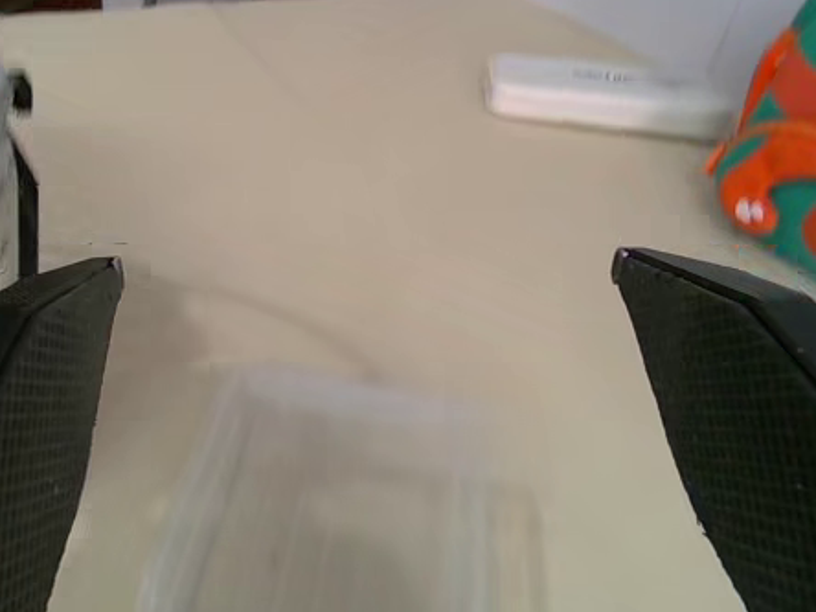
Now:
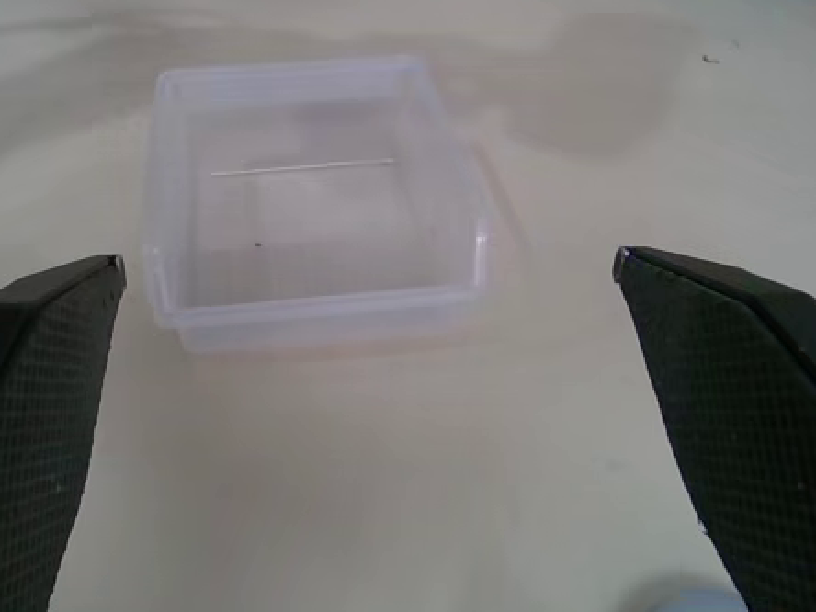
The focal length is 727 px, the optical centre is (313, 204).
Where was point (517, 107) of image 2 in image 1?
[587, 460]
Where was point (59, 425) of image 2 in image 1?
on the gripper
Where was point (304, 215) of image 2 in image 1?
[329, 535]
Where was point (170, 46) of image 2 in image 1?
[270, 291]
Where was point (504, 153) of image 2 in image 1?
[555, 518]
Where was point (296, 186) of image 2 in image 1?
[333, 495]
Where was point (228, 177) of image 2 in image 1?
[273, 463]
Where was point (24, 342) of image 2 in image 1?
on the gripper
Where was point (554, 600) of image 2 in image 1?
out of view
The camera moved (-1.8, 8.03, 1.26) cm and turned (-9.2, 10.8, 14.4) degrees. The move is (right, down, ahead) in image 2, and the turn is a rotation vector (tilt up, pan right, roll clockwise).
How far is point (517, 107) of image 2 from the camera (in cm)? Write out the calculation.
Same point in image 1: (587, 460)
Lens distortion: small
Corrected for the turn = (587, 460) rotated by (9.2, -10.8, -14.4) degrees = (469, 273)
Shift in y = 273 - 107 = 166 px
Pixels from centre = 273 - 204 = 69 px
Depth = (focal length * move down - pixels from centre * move ahead) / shift = (727 * 8.03 - 69 * 1.26) / 166 = (5837.81 - 86.94) / 166 = 5750.87 / 166 = 34.6 cm
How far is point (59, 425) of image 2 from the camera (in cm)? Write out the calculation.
Same point in image 1: it moves with the camera, so can't triangulate
Estimated depth ≈ 7.7 cm
